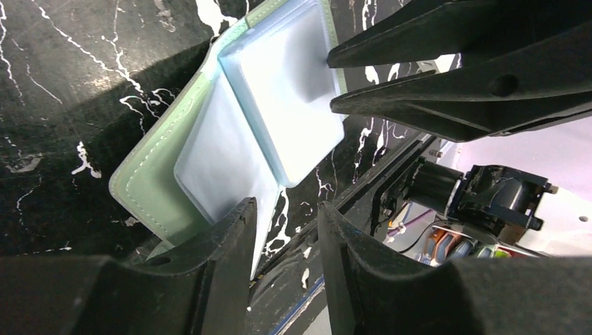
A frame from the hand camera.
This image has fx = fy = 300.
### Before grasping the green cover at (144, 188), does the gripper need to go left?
Yes.

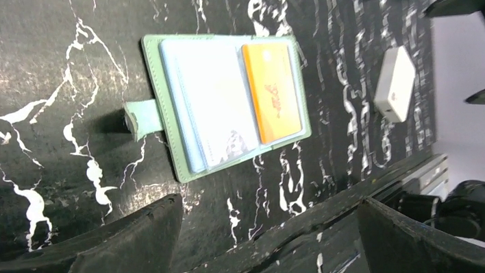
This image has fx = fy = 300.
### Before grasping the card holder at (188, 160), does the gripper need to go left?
Yes.

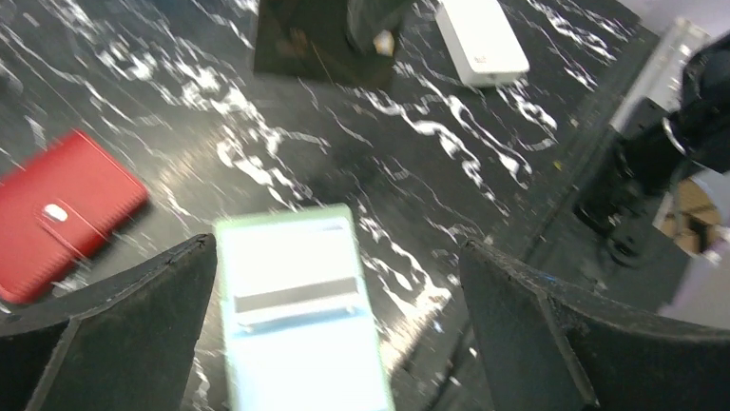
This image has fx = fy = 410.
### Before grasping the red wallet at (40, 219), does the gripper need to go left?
Yes.

